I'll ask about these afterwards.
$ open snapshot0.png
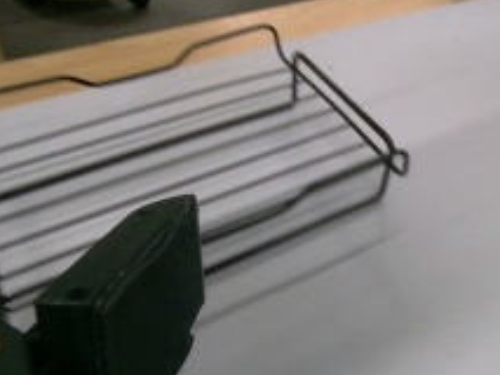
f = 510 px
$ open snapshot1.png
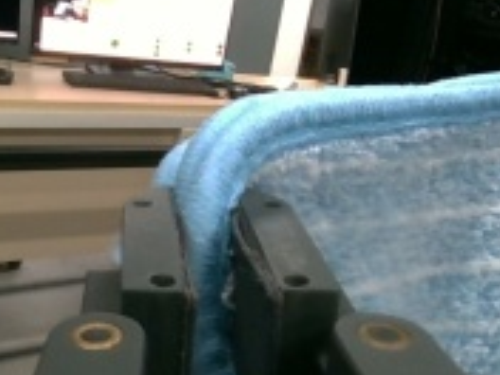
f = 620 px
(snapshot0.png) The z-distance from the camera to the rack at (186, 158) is 33.0 cm.
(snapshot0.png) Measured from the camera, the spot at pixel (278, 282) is 26.0 cm away.
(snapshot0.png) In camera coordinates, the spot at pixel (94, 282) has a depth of 7.2 cm.
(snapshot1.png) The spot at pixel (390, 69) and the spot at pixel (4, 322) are 127.4 cm apart.
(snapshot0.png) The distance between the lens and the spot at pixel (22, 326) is 25.0 cm.
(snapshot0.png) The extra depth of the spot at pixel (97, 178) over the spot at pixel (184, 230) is 23.0 cm.
